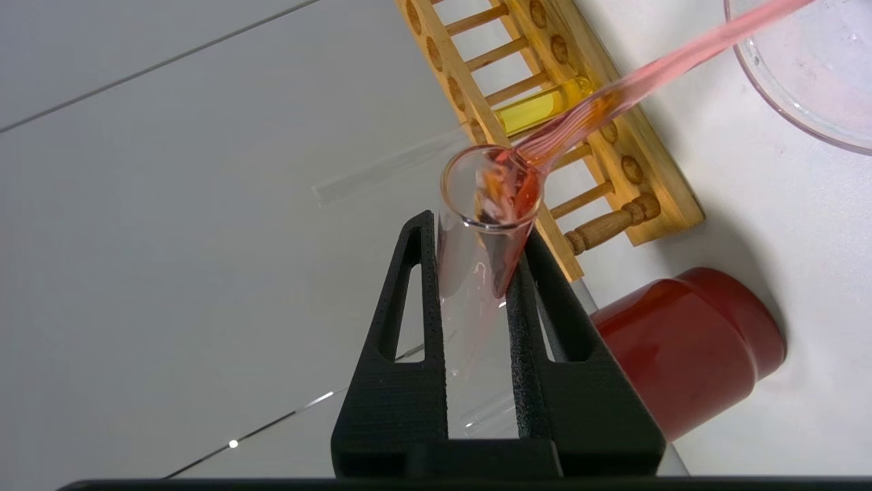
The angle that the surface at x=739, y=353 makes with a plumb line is 2 degrees.
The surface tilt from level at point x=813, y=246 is 0 degrees.
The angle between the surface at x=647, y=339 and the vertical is 4 degrees.
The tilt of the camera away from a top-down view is 84 degrees.
